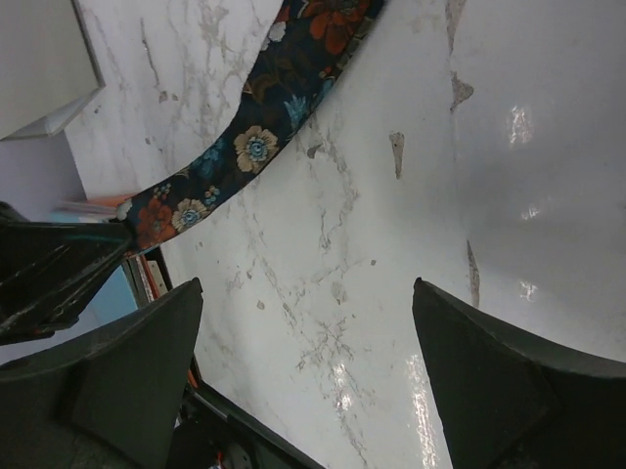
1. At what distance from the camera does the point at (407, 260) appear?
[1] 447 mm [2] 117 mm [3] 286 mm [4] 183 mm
4
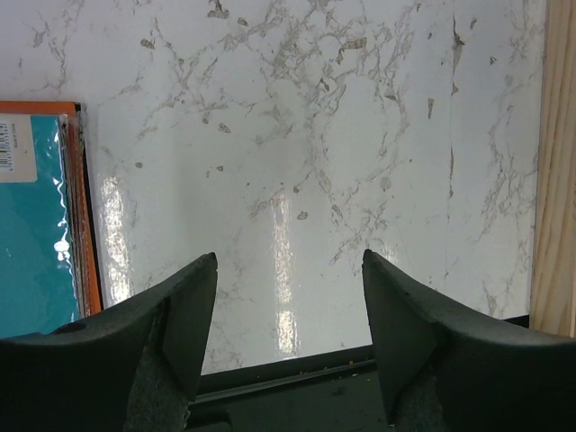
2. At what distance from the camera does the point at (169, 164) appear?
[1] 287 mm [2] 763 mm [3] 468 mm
1
